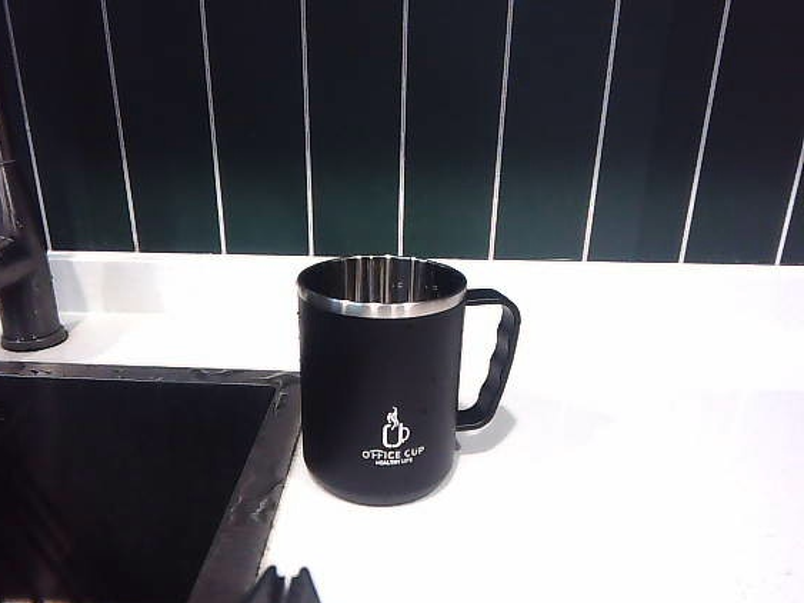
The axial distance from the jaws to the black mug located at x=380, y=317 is 7 in.
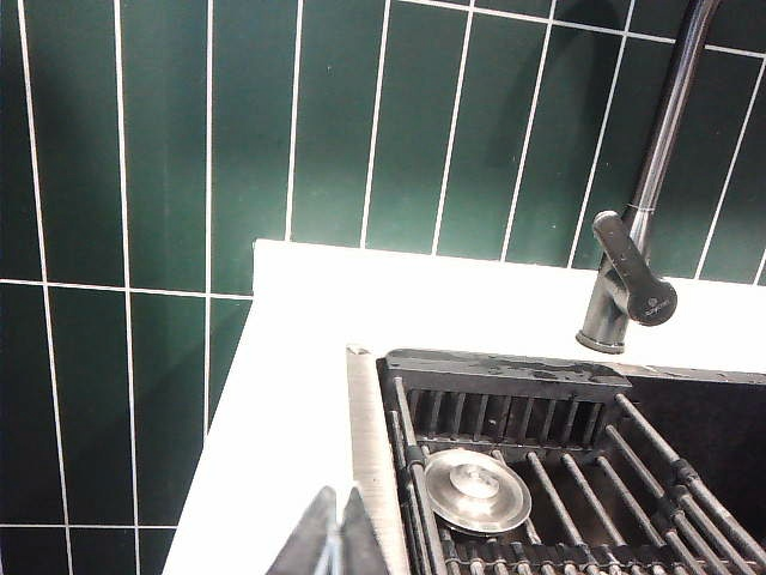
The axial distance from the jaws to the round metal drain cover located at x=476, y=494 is 8 in.
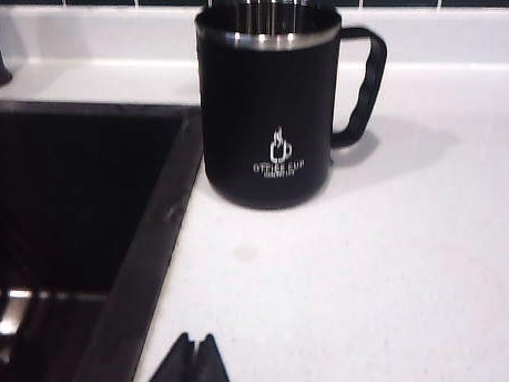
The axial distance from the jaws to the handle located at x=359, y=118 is 9 in.
